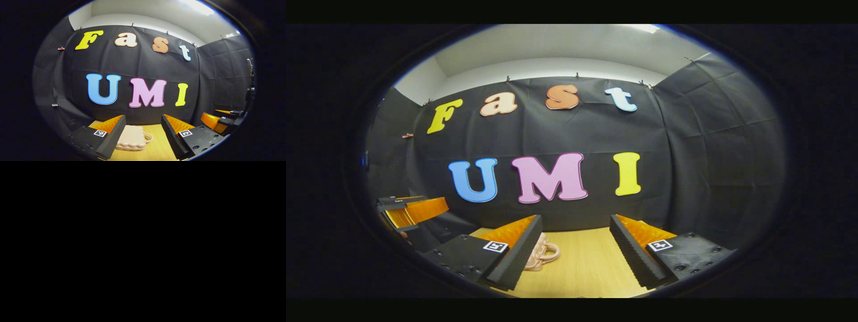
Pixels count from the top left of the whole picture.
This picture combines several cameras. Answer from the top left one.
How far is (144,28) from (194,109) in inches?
58.67

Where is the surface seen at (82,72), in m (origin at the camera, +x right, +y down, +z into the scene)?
(-0.581, -0.086, 0.550)

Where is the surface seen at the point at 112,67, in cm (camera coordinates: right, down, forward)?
(-27.4, -13.4, 62.9)

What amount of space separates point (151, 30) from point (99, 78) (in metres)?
0.915

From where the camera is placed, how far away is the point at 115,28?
26.13 inches

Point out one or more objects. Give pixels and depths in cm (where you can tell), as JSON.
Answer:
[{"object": "small pink suitcase", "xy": [132, 138], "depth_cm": 35.2}, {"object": "wooden tabletop", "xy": [155, 148]}]

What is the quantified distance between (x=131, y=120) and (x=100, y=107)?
34.0 centimetres

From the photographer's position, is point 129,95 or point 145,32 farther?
point 145,32

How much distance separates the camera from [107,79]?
609 millimetres

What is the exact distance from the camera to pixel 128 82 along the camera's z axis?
0.656 meters

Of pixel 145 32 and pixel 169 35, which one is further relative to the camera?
pixel 169 35

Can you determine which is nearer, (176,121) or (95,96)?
(176,121)

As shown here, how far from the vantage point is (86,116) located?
60.8cm

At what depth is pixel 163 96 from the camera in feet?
2.415

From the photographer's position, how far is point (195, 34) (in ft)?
6.304

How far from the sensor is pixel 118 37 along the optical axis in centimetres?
66.9

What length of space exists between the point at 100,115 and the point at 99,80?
42.3cm

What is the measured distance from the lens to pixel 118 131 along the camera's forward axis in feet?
0.297
